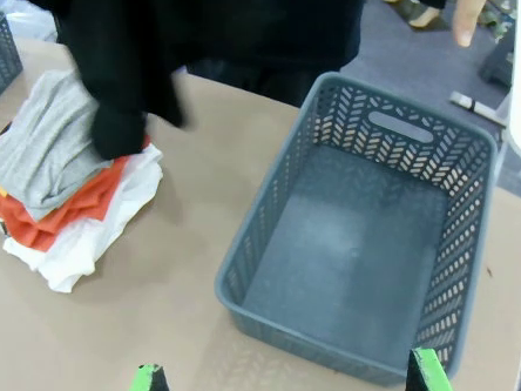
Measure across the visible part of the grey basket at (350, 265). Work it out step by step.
Actual size ≈ 22.1 cm
Edges: (260, 192), (476, 275)
Size in the image = √((476 − 260)² + (275 − 192)²) = 231 px
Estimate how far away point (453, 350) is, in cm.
35.6
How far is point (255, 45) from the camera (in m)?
0.674
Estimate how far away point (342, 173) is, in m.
0.556
